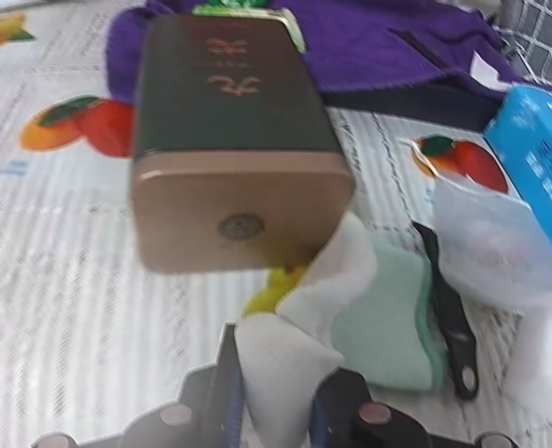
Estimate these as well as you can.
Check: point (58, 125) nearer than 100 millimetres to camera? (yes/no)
No.

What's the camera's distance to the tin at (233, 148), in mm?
The tin at (233, 148) sits about 133 millimetres away.

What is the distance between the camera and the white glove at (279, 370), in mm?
I'd estimate 89 millimetres.

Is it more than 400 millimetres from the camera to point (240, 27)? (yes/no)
No.

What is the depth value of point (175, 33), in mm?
174 millimetres, roughly.

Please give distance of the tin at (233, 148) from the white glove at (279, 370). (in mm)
~75 millimetres

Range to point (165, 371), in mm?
I'd estimate 142 millimetres.

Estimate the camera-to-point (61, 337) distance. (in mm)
That's 140 millimetres.

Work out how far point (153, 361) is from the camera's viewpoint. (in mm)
Estimated at 144 millimetres.

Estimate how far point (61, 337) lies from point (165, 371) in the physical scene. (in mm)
Looks like 45 millimetres.

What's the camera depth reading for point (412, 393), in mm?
It's about 154 millimetres away.

